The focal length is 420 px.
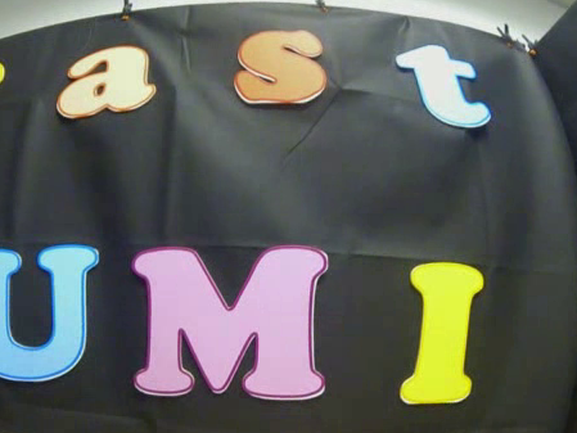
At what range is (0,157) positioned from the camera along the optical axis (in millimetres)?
583

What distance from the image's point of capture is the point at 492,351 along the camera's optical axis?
536 millimetres

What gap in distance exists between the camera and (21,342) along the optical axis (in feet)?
1.624

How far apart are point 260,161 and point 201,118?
123mm

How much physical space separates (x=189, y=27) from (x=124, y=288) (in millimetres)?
532

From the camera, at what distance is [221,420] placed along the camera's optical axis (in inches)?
18.88

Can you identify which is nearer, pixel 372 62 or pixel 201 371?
pixel 201 371

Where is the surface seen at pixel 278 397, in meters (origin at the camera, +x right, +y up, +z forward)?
(-0.006, -0.266, 0.491)

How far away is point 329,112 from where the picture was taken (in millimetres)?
638

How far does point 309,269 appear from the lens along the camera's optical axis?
1.780ft

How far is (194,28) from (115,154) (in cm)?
31.0

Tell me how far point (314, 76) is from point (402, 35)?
0.233m

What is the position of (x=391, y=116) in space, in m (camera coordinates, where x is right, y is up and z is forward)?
(0.171, 0.191, 0.647)

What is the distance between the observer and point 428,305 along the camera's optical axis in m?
0.547

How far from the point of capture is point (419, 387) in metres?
0.510

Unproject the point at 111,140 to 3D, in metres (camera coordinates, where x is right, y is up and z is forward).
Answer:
(-0.265, 0.147, 0.596)

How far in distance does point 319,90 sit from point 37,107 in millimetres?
474

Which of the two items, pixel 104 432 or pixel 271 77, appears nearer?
pixel 104 432

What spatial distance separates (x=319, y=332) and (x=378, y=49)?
56.8 centimetres

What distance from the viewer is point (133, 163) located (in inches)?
23.02
